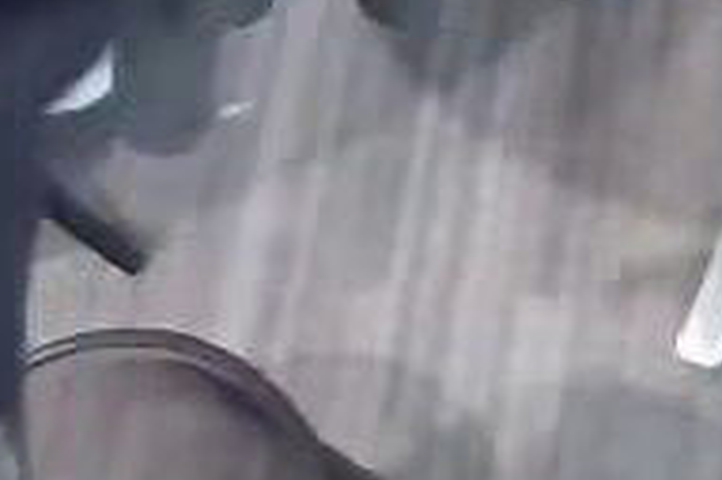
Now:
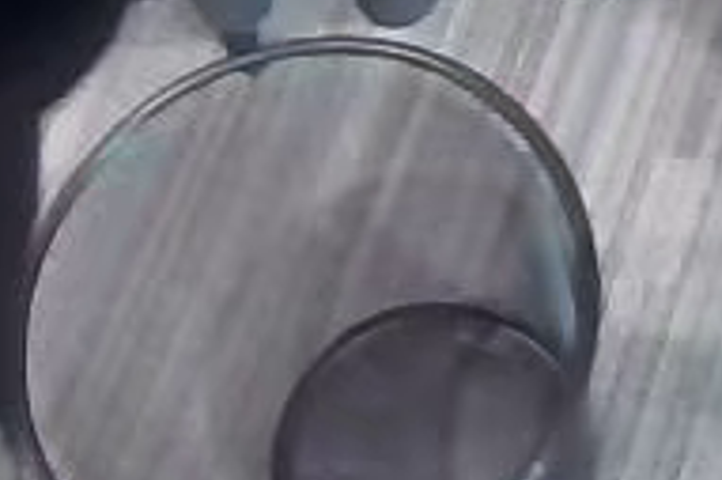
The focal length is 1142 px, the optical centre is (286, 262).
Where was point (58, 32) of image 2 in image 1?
on the gripper
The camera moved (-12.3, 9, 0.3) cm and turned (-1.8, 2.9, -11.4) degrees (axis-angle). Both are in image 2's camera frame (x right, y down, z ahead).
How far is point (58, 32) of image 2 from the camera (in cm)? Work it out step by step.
In image 1: it moves with the camera, so can't triangulate
Depth ≈ 6.2 cm
